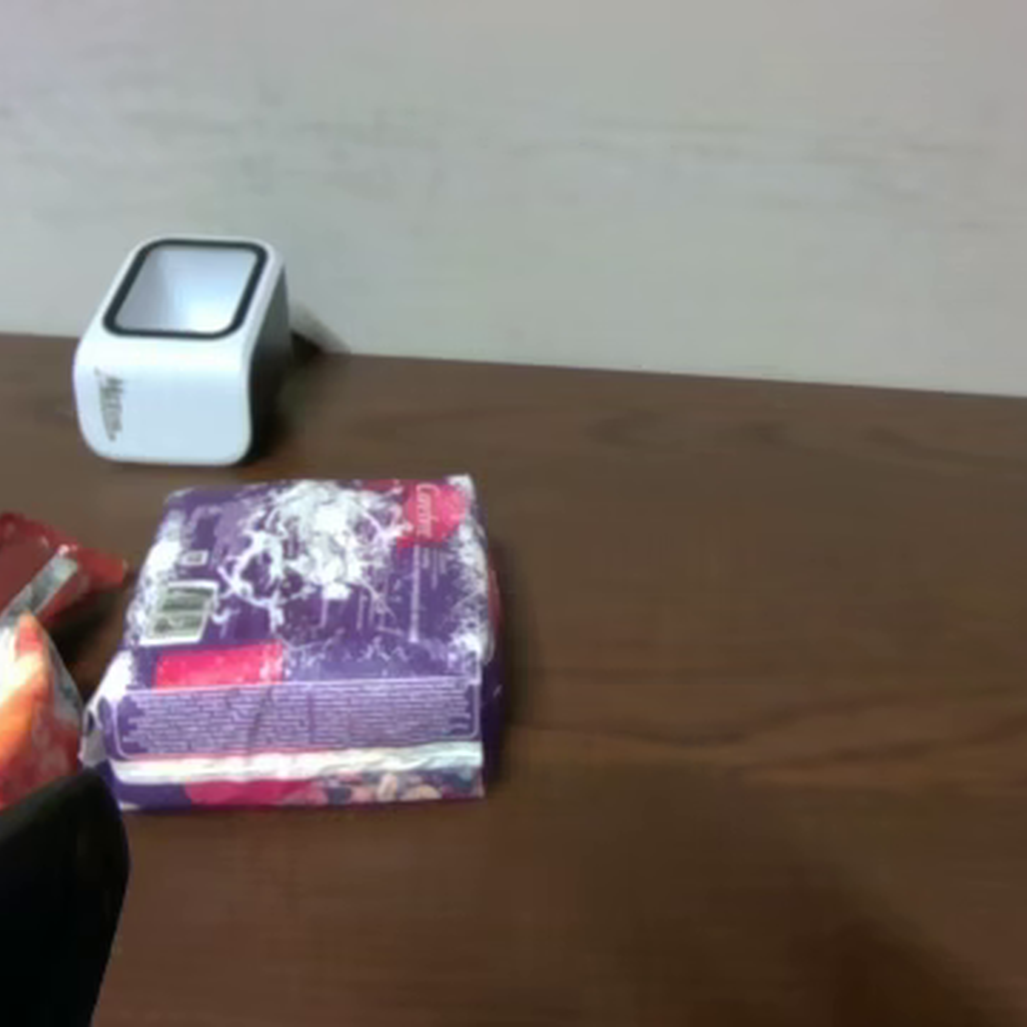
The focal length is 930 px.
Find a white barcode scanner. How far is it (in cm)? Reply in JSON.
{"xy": [184, 346], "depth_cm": 45.4}
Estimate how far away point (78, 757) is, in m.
0.284
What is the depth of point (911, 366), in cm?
59.8
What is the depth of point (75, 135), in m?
0.553
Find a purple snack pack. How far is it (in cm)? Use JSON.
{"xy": [298, 694], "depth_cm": 27.0}
